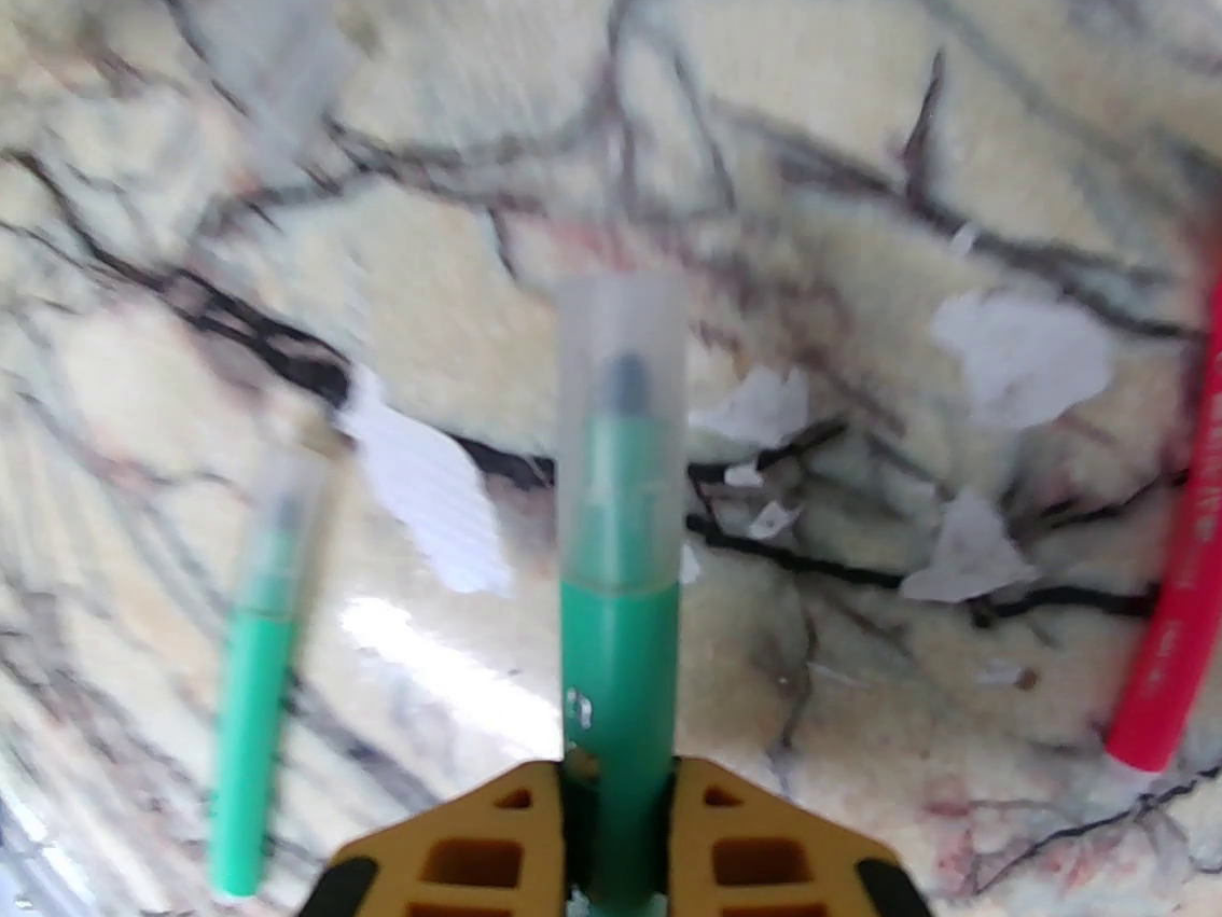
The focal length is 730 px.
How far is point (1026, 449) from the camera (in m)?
0.112
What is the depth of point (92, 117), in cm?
17.3
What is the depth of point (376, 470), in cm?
13.9
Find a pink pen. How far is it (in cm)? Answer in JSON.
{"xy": [1212, 513], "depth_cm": 9.3}
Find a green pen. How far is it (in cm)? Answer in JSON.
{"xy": [619, 322], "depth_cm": 8.0}
